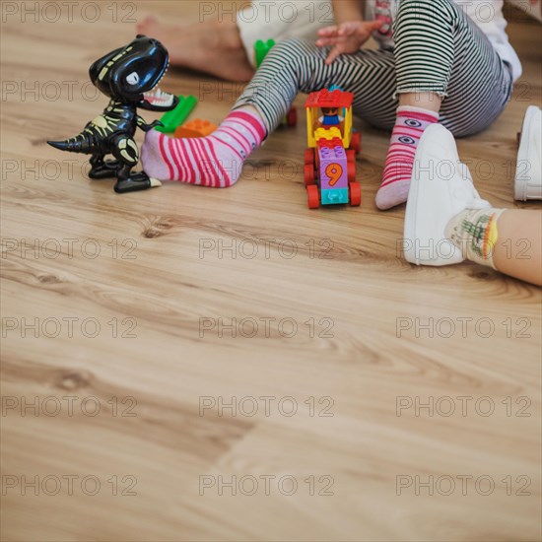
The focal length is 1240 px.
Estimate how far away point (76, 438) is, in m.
1.078
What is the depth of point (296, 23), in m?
1.603
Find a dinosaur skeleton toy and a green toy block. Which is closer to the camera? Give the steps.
Dinosaur skeleton toy: pixel (121, 112), depth ≈ 132.5 cm
Green toy block: pixel (177, 114), depth ≈ 152.6 cm
Depths: 132.5 < 152.6
Answer: dinosaur skeleton toy
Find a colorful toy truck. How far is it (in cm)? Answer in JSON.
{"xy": [331, 150], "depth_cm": 130.5}
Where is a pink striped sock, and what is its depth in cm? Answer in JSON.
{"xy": [204, 152], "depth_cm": 134.8}
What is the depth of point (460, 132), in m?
1.439
